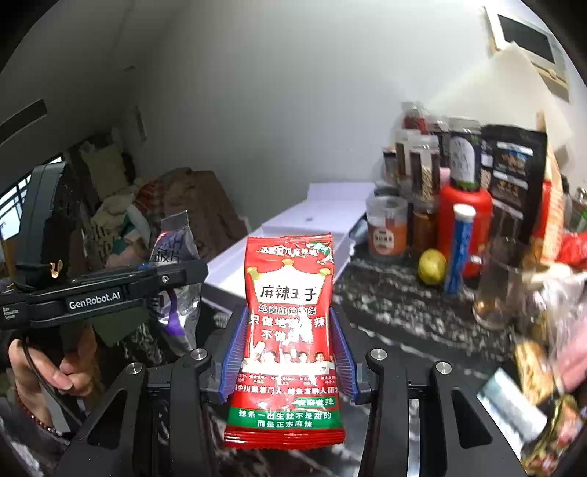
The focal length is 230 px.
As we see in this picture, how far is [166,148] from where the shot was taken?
1.35 metres

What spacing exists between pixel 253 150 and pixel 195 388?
2.968 feet

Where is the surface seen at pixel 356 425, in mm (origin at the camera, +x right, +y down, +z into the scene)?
(69, 182, 176)

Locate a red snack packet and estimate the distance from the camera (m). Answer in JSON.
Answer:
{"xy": [290, 330], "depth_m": 0.110}

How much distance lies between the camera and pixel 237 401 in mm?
85

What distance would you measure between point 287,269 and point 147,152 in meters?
2.25

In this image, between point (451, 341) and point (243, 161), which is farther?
point (243, 161)

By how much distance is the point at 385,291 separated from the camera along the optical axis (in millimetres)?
350

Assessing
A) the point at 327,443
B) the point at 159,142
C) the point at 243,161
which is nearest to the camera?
the point at 327,443

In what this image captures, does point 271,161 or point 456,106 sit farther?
point 271,161

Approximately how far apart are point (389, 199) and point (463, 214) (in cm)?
19.5

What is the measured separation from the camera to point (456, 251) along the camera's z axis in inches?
10.18

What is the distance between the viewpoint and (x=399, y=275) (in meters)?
0.38

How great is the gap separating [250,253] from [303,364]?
0.08m

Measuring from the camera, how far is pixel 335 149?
0.62 meters

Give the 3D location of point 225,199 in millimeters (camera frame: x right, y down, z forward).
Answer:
(-303, -243, 1010)

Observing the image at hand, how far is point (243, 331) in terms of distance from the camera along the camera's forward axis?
10.2cm

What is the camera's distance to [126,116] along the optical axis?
5.768ft
